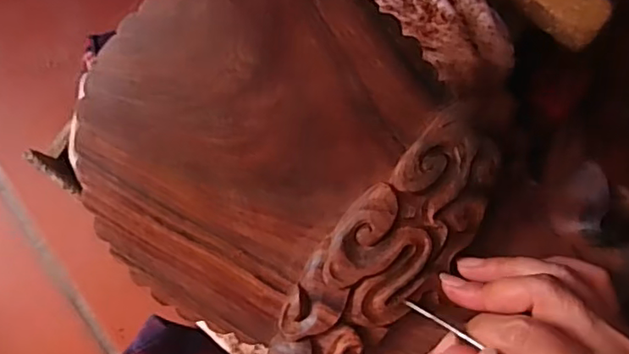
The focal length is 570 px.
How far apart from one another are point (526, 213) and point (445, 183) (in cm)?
5.8

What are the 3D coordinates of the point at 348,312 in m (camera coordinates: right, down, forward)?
(0.017, 0.065, 0.268)

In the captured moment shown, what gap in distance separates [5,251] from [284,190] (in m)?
0.36

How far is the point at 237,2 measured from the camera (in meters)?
0.27

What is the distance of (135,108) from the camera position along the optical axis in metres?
0.28

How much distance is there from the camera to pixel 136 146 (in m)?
0.28

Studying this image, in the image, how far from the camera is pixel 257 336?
0.29m

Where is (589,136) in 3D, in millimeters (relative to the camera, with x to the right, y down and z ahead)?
(251, -36, 496)

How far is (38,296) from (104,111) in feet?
1.02

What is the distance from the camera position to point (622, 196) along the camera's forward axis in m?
0.29

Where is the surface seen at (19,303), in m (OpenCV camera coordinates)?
(-0.248, 0.111, 0.526)

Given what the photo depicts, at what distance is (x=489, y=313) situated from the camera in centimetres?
24.3

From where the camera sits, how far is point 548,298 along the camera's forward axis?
0.767ft

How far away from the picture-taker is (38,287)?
528mm

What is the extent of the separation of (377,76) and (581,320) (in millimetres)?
141

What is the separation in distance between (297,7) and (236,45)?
0.03m

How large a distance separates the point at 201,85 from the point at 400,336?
0.504 feet

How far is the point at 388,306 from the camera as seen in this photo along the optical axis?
267 mm
